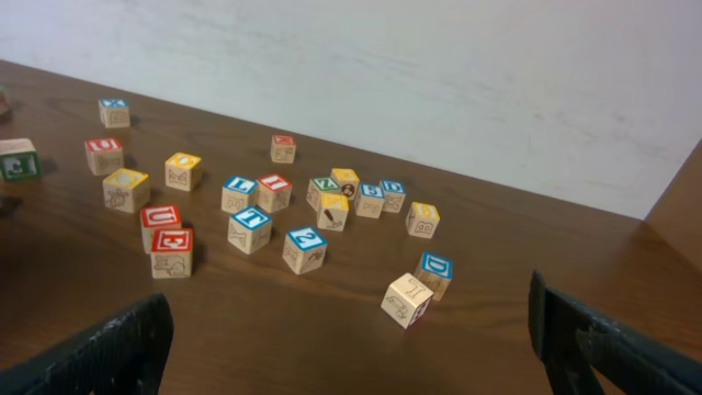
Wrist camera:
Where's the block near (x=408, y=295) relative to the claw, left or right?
right
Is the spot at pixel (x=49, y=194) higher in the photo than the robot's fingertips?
yes
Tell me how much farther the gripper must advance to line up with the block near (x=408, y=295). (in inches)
around 6.8 inches
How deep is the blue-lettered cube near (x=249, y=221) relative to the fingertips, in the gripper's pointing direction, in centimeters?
around 22.7 centimeters
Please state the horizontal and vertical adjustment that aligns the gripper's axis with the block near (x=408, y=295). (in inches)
right: 2.0 inches, then down: 5.3 inches
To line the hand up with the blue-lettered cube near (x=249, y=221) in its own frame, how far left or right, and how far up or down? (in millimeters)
left: 95 millimeters, then down: 92 millimeters
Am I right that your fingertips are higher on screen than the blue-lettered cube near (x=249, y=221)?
no
